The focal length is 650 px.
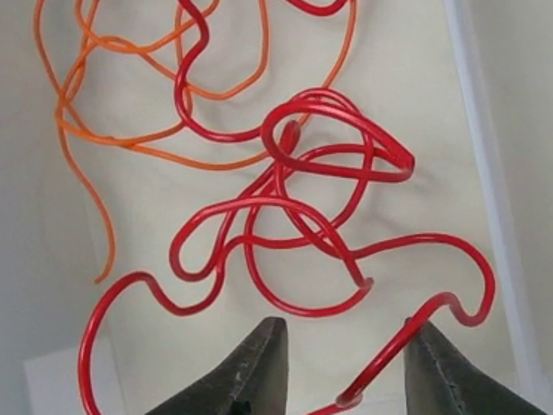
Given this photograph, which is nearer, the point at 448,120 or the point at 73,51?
the point at 448,120

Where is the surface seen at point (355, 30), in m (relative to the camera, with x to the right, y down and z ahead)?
(0.024, -0.053, 0.196)

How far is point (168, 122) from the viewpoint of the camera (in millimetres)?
222

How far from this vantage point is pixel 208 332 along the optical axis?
0.218 meters

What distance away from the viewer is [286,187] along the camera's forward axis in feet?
0.675

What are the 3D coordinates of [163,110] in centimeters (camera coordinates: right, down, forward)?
(-3.6, -3.2, 22.2)

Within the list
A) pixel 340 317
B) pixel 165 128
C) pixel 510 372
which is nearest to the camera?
pixel 510 372

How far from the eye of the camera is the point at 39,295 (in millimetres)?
209

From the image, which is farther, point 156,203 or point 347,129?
point 156,203

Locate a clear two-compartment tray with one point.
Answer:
(482, 194)

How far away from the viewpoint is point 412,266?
0.623 ft

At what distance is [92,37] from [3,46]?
0.027 m

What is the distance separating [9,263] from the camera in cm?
20.2

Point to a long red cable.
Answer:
[282,217]

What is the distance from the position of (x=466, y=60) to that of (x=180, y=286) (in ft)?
0.384

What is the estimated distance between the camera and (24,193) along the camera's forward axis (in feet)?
0.702

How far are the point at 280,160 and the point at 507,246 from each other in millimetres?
71

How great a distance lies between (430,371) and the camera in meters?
0.102
